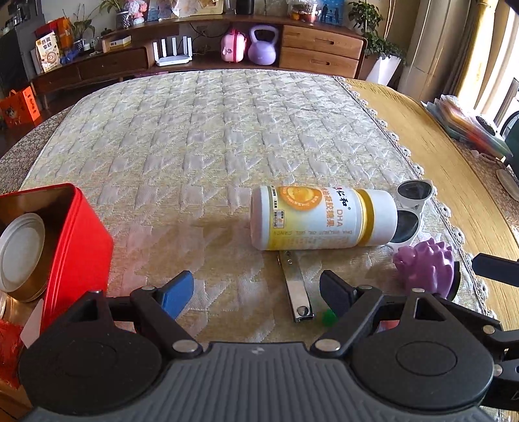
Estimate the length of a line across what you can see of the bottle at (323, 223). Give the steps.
Physical size ≈ 4.1 cm
Edge pixels: (323, 188), (323, 248)
Apparent size = 248 - 188 = 60 px
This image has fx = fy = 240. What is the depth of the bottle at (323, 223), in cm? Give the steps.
Distance from the camera = focal length * physical size / apparent size = 240 * 4.1 / 60 = 16.4 cm
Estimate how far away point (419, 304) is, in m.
0.077
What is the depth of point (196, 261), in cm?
17.1
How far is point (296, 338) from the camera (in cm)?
14.2
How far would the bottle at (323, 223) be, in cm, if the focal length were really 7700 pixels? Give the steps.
Distance from the camera = focal length * physical size / apparent size = 7700 * 4.1 / 60 = 526.2 cm
